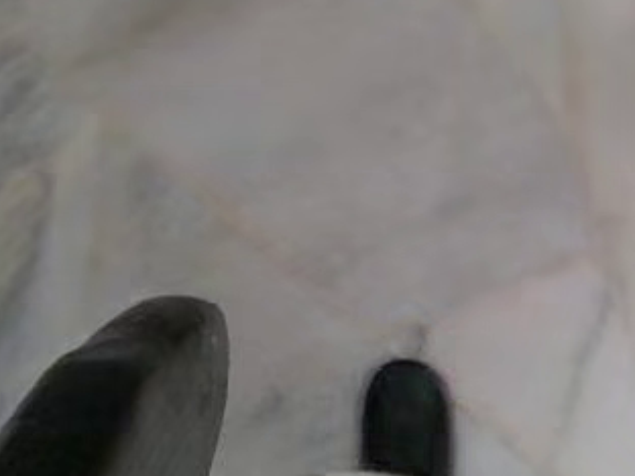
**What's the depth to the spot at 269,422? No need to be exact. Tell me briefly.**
25 inches, roughly.

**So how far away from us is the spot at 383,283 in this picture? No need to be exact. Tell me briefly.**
25 inches, roughly.

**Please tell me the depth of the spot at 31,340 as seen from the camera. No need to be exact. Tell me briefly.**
I'd estimate 27 inches.

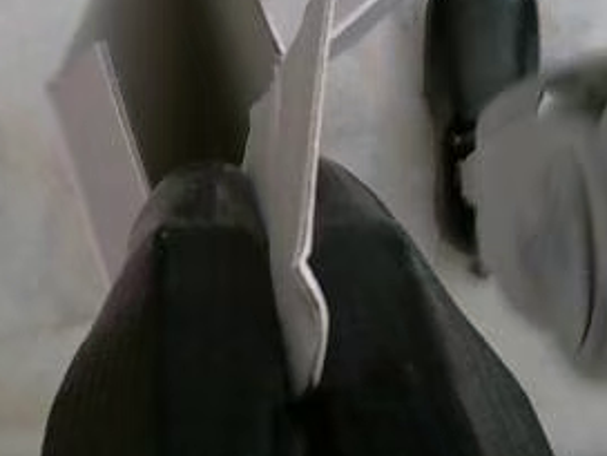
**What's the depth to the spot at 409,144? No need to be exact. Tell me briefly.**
25 inches, roughly.

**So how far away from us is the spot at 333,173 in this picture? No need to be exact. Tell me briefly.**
3 inches, roughly.

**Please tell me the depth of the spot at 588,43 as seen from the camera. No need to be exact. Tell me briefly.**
I'd estimate 25 inches.

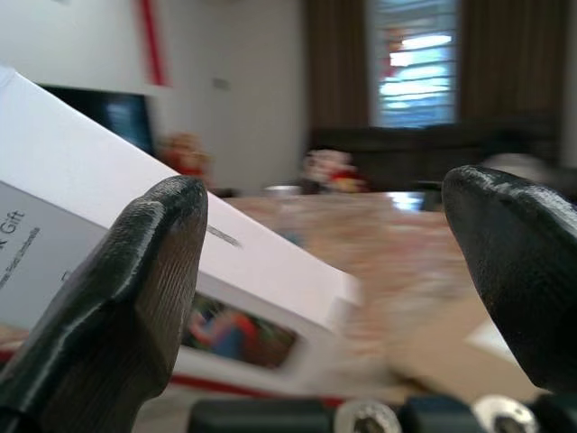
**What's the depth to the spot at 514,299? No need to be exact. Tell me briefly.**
3 inches, roughly.

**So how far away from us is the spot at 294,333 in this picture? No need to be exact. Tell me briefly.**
9 inches, roughly.

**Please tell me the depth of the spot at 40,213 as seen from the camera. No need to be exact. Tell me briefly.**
I'd estimate 6 inches.

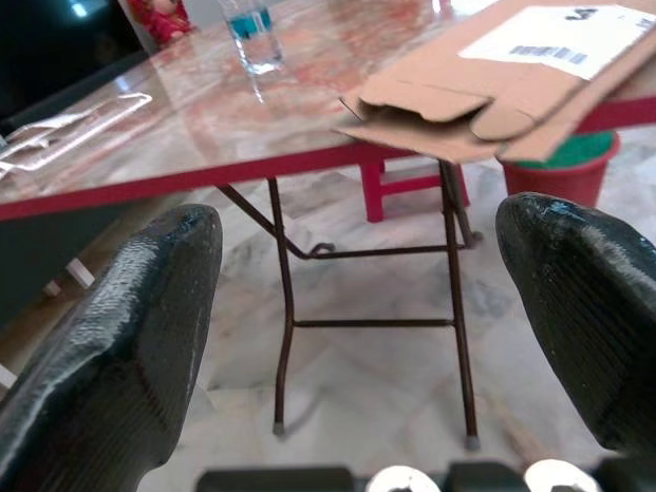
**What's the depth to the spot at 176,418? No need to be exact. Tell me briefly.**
3 inches, roughly.

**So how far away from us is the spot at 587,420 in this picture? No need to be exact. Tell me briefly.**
3 inches, roughly.

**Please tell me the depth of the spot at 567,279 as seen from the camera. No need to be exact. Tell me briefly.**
I'd estimate 3 inches.

